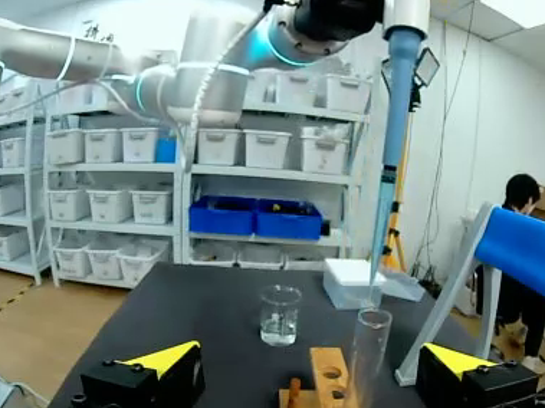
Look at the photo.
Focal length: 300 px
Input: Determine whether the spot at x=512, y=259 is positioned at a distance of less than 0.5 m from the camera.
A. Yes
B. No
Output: A
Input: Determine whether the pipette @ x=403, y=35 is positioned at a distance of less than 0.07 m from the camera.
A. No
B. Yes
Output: A
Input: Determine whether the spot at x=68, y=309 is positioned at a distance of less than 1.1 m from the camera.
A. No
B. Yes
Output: A
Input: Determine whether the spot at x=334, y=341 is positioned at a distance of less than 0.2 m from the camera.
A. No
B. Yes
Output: A
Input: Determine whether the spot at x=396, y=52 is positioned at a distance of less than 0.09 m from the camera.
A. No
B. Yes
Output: A
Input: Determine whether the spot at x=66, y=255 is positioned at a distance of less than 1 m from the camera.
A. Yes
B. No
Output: B
